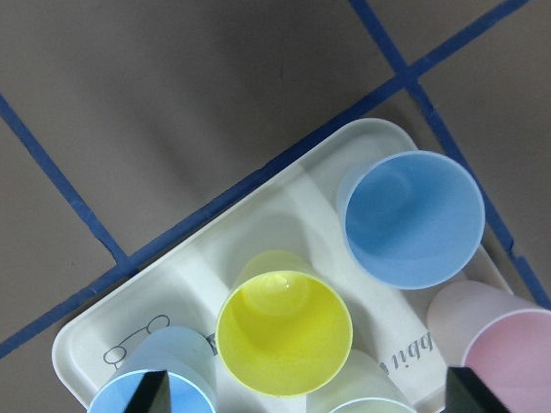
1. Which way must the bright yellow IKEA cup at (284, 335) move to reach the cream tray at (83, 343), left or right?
Left.
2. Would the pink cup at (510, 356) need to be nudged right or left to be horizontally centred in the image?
Left.
